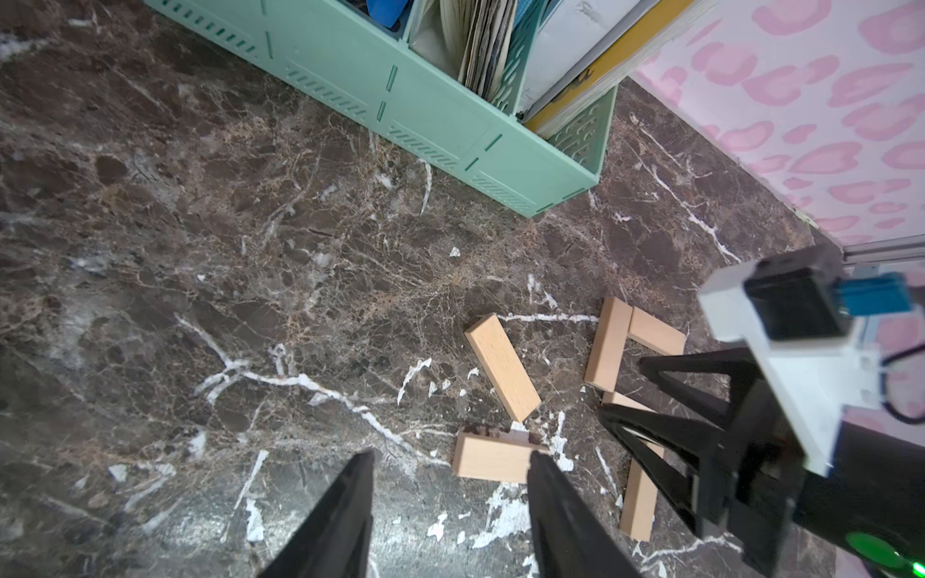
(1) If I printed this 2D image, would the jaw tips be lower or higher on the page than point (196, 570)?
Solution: higher
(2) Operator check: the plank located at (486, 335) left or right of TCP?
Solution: right
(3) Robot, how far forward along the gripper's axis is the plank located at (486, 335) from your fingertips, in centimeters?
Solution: approximately 17.2 centimeters
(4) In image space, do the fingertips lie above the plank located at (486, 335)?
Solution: no
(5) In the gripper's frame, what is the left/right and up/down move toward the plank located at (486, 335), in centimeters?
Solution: 2.9 centimeters right, 7.4 centimeters down
